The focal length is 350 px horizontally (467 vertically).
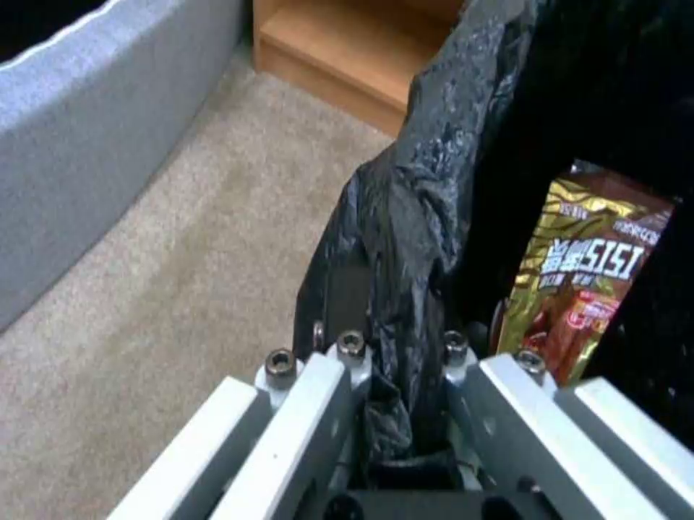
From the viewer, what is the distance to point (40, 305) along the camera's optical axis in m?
0.412

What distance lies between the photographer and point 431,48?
2.389 feet

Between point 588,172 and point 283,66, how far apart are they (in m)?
0.610

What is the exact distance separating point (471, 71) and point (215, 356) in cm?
39.3

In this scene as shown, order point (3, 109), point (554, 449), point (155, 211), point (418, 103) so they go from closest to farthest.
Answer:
point (554, 449) → point (418, 103) → point (3, 109) → point (155, 211)

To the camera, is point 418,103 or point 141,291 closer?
point 418,103

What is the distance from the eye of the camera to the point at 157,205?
508mm

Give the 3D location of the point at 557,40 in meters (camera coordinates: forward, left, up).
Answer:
(0.146, -0.088, 0.069)

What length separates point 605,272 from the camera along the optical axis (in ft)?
0.614

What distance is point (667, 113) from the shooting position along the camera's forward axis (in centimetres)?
16.4

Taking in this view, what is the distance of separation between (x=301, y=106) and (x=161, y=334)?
1.321 feet

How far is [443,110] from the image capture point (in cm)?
11.4

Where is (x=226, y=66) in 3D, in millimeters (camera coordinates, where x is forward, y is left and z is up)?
(658, 226, 270)

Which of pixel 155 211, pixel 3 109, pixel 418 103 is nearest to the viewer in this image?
pixel 418 103

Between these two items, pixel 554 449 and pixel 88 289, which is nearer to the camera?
pixel 554 449

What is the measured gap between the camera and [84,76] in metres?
0.365

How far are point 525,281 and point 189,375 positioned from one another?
36.9 cm

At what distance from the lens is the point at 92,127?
39.2cm

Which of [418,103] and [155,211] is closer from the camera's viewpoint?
[418,103]

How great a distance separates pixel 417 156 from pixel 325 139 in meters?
0.554

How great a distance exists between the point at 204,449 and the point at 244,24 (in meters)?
0.731

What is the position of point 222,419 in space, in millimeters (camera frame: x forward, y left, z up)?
(75, 27, -26)

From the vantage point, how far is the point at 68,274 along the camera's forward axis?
43.4 cm
